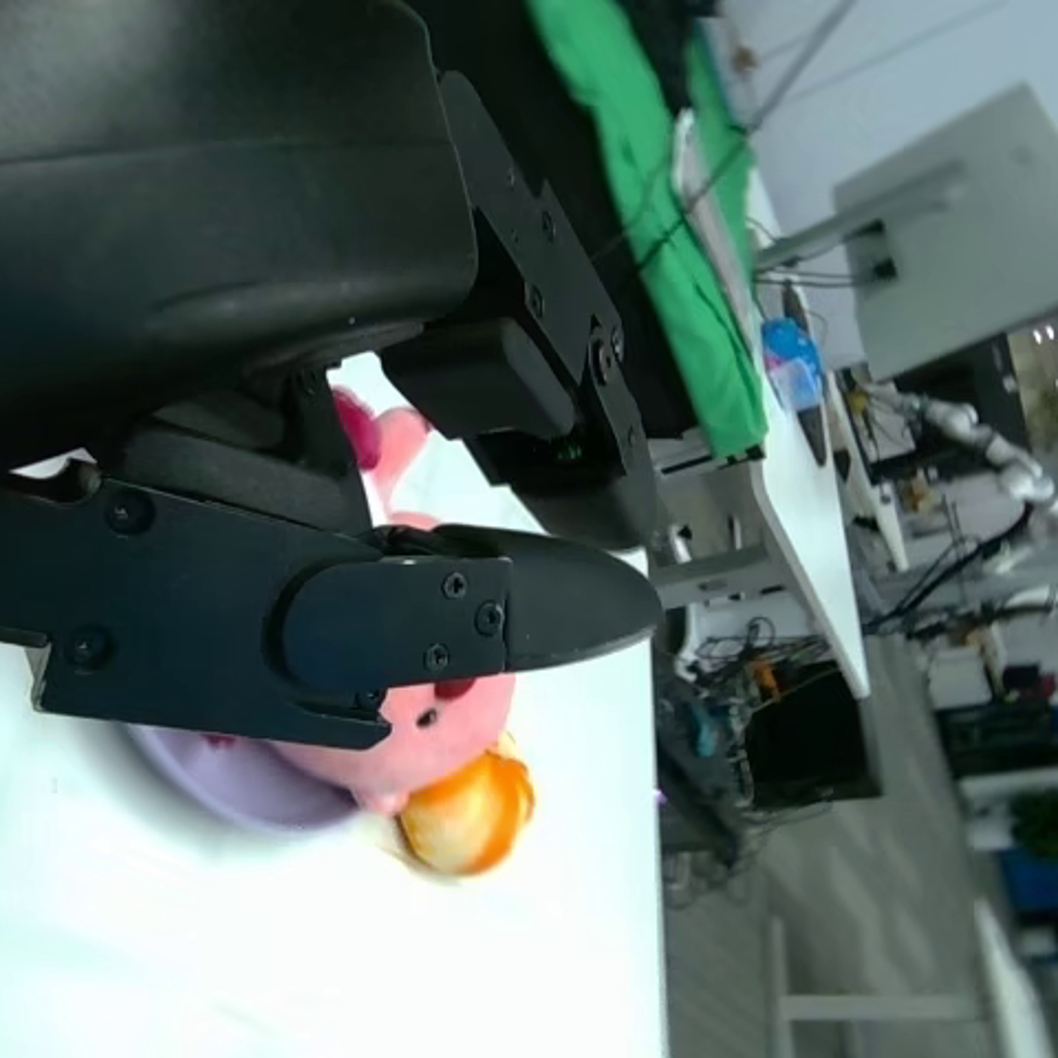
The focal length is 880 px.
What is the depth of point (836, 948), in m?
3.587
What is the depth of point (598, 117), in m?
0.818
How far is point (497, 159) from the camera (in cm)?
11.5
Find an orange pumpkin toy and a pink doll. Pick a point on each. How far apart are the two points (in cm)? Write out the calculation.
Orange pumpkin toy: pixel (466, 812), depth ≈ 44.3 cm
Pink doll: pixel (426, 715), depth ≈ 35.6 cm
Gap across the image ≈ 6.9 cm
Depth gap = 44.3 - 35.6 = 8.7 cm
Total distance = √(gap across the image² + depth gap²) = √(6.9² + 8.7²) = 11.1 cm
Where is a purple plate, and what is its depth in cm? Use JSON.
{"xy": [206, 776], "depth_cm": 33.0}
